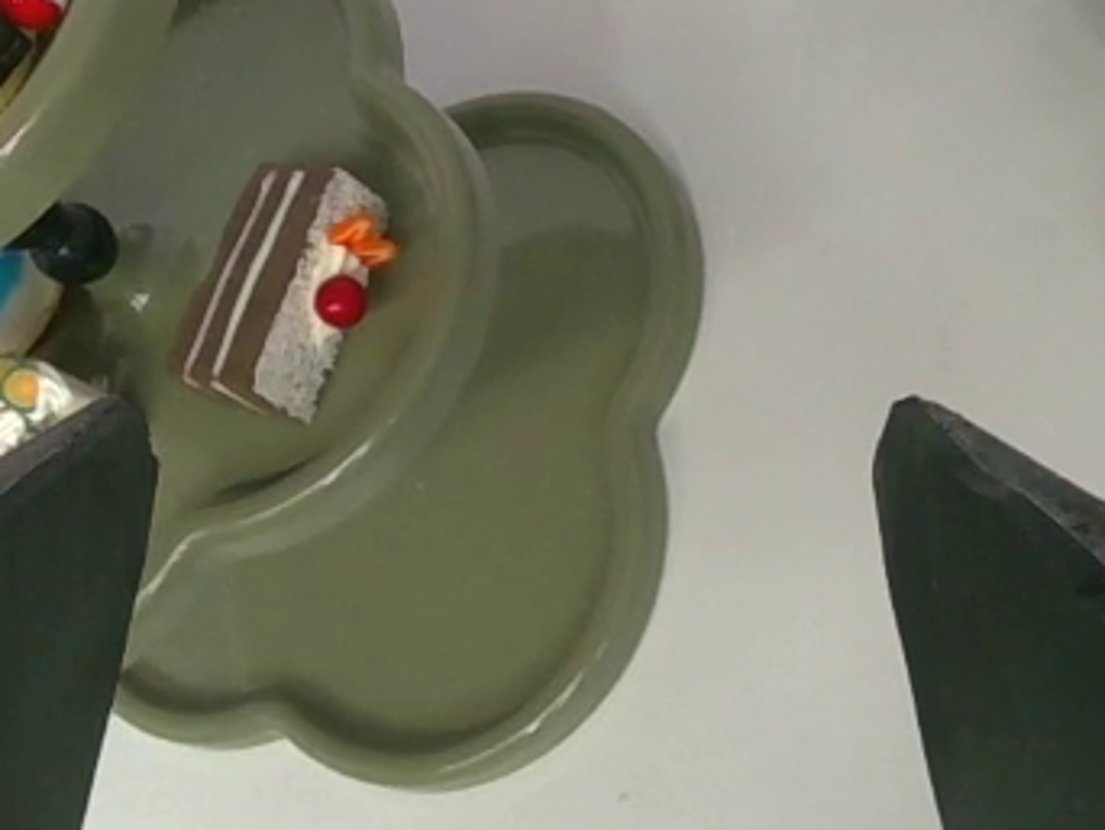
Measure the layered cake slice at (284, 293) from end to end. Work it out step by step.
Actual size ≈ 6.4 cm
Opposite edges: (235, 400), (341, 171)
Size in the image = √((341 - 235)² + (400 - 171)²) = 252 px
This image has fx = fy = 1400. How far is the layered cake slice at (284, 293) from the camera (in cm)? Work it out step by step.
Depth = focal length · actual size / size in the image = 1400 · 6.4 / 252 = 35.6 cm
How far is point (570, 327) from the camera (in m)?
0.49
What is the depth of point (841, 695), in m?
0.40
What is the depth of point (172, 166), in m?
0.42
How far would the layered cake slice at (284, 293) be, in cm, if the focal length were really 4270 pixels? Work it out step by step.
Depth = focal length · actual size / size in the image = 4270 · 6.4 / 252 = 108.4 cm
